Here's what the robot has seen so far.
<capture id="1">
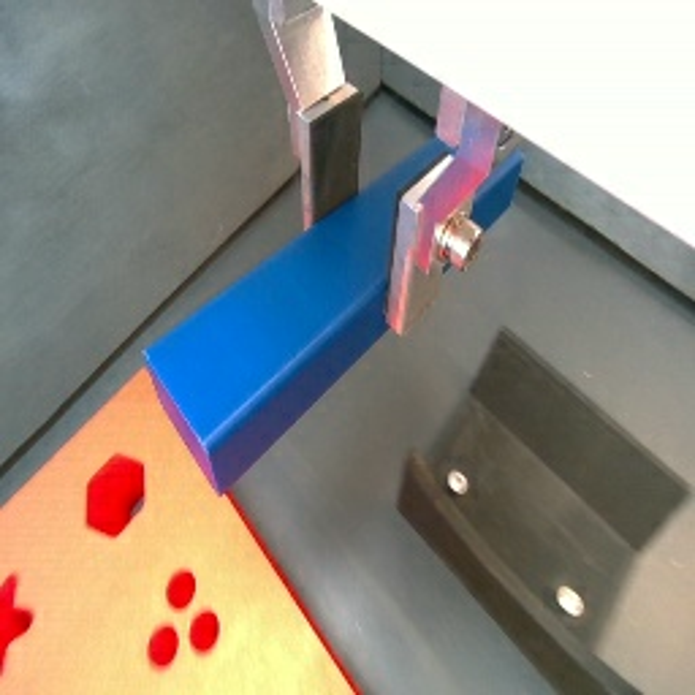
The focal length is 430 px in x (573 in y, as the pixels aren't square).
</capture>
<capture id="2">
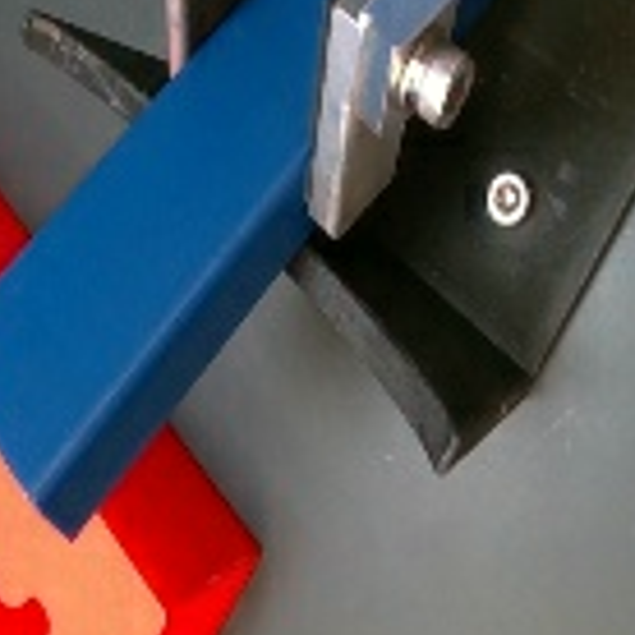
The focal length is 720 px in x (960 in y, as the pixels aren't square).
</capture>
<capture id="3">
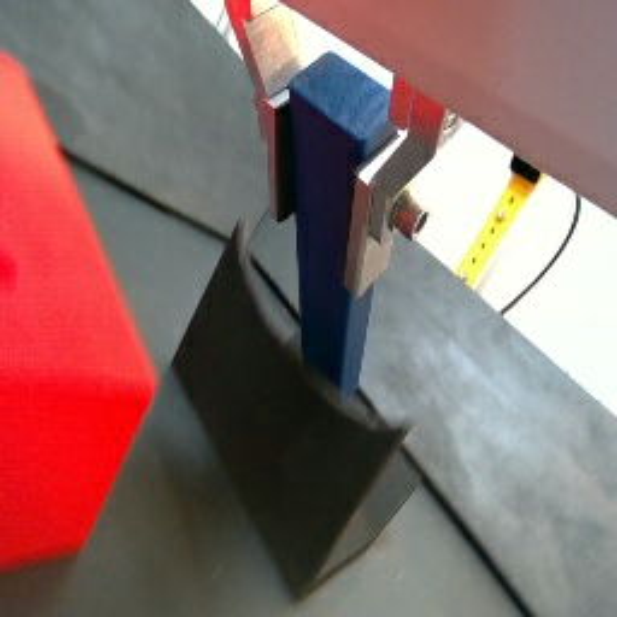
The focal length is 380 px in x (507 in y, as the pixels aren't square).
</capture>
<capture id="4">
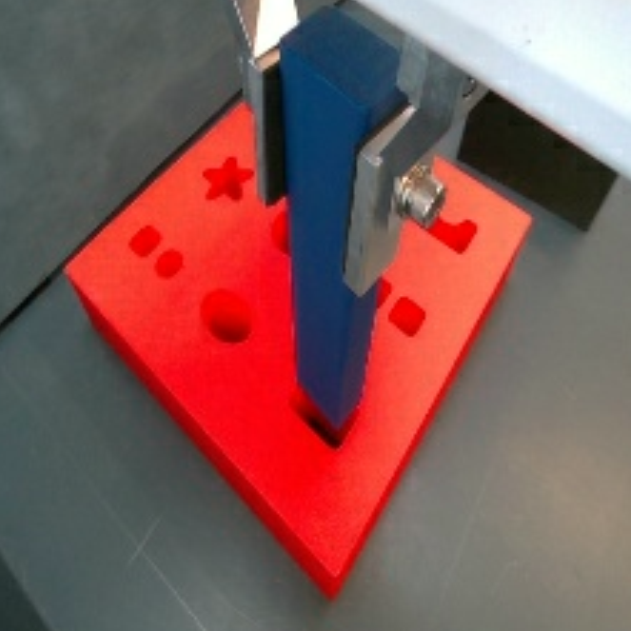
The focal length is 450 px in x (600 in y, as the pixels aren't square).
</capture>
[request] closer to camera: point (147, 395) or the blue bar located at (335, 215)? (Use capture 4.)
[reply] The blue bar located at (335, 215)
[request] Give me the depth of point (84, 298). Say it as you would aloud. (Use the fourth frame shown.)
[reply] Eleven inches
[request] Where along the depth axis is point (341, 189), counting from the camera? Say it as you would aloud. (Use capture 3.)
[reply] Five inches
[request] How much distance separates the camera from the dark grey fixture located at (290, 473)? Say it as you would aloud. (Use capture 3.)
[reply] Seven inches
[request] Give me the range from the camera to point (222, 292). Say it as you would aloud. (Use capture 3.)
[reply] Eight inches
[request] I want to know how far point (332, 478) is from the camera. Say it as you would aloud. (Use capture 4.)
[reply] Nine inches
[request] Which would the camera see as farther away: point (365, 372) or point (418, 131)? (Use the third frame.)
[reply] Point (365, 372)
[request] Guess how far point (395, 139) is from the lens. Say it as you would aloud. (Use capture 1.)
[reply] Fifteen inches
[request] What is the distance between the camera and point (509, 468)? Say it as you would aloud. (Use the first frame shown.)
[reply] Eleven inches
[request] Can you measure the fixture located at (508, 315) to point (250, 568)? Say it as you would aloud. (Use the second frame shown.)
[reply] Four inches
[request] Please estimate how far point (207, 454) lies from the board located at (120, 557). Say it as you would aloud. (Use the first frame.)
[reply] Six inches
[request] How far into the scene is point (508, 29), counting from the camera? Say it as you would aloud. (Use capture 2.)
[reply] Seven inches
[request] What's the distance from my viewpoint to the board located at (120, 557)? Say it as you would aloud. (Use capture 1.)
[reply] Nine inches
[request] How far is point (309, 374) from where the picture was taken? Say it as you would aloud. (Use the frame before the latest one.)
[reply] Seven inches
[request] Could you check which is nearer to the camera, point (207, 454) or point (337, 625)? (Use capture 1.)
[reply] Point (207, 454)
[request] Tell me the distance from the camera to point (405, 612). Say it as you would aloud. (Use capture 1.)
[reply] Ten inches
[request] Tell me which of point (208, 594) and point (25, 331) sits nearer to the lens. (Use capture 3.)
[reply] Point (25, 331)
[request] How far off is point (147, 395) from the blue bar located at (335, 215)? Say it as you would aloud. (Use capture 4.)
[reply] Eight inches
